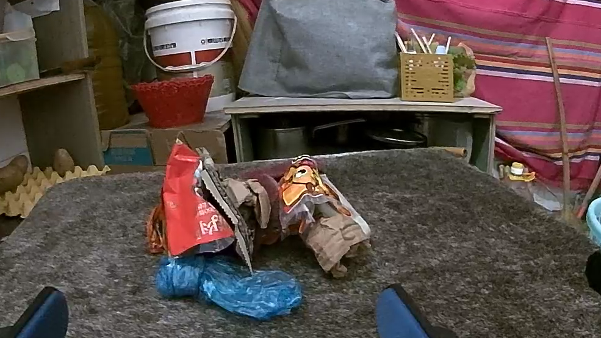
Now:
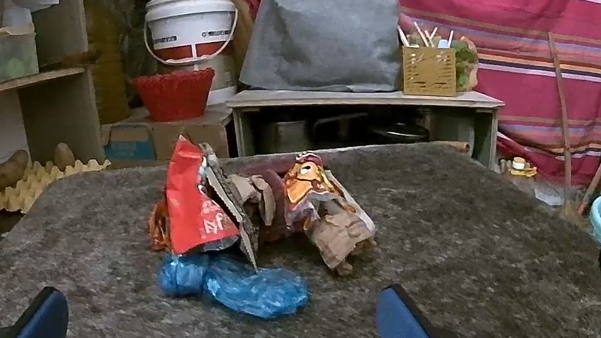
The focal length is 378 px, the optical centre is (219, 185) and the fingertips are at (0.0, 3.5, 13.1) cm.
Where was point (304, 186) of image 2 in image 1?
[299, 189]
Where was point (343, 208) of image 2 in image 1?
[338, 211]
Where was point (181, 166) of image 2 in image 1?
[178, 169]
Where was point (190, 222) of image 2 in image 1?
[186, 225]
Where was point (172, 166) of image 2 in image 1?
[168, 169]
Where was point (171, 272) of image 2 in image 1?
[167, 274]
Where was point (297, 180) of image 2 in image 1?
[292, 184]
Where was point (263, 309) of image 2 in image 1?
[258, 309]
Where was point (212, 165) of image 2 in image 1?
[208, 168]
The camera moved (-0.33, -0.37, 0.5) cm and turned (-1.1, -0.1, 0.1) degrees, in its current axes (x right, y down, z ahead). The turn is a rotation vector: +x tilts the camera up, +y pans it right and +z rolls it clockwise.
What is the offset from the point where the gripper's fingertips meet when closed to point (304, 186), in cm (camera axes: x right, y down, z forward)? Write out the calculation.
Match in image 1: (299, 189)
Lens distortion: small
Corrected for the turn = (299, 189) rotated by (1.1, 0.1, -0.1) degrees = (300, 182)
Parallax in x = 300 - 304 = -4 px, too small to triangulate
Depth by eye ≈ 31.3 cm
Right of the camera = (x - centre x) × depth / focal length = (304 - 219) × 31.3 / 378 = 7.0 cm
Down from the camera = (y - centre y) × depth / focal length = (186 - 185) × 31.3 / 378 = 0.1 cm
Offset = (right, down, depth) - fingertips = (7.0, 0.1, 31.3) - (0.0, 3.5, 13.1) = (7.0, -3.4, 18.2) cm
Between the fingers? no
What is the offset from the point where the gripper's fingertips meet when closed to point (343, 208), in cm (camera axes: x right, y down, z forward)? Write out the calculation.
Match in image 1: (338, 211)
Lens distortion: small
Corrected for the turn = (338, 211) rotated by (1.1, 0.1, -0.1) degrees = (339, 204)
Parallax in x = 339 - 343 = -4 px, too small to triangulate
Depth by eye ≈ 32.2 cm
Right of the camera ≈ 11.0 cm
Down from the camera ≈ 2.0 cm
Offset = (right, down, depth) - fingertips = (11.0, 2.0, 32.2) - (0.0, 3.5, 13.1) = (11.0, -1.5, 19.1) cm
Between the fingers? no
